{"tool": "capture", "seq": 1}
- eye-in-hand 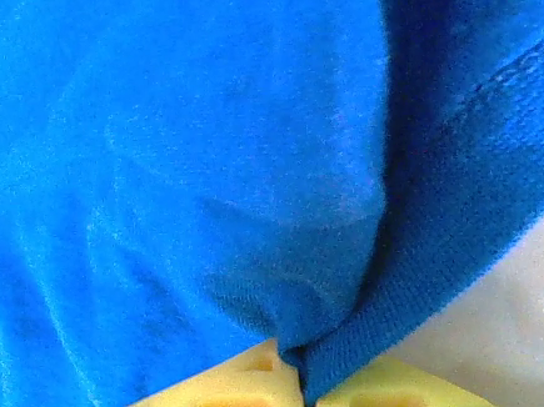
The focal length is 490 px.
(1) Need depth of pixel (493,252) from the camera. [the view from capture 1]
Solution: Around 7.3 cm
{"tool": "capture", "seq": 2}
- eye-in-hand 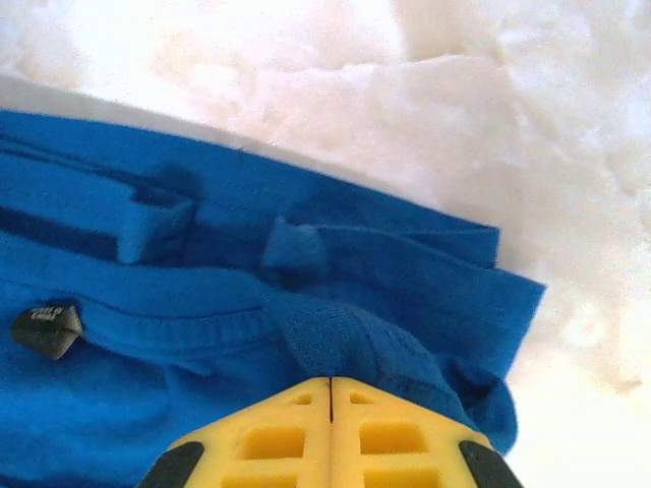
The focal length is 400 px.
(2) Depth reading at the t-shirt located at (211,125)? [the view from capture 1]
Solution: Around 9.2 cm
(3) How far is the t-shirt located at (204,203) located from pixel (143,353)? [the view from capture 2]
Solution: Around 4.8 cm
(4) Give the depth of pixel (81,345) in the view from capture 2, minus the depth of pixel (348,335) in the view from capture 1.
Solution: 3.7 cm
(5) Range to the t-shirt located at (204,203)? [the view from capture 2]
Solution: Around 12.6 cm
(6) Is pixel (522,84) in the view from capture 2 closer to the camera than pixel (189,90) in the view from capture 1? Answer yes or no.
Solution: No
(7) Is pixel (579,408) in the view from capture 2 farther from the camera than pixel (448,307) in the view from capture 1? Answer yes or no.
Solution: Yes
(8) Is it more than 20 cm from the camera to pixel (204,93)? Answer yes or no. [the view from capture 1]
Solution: No
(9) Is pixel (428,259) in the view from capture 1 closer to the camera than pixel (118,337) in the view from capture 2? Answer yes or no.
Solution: Yes
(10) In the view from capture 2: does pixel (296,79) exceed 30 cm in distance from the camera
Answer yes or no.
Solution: No
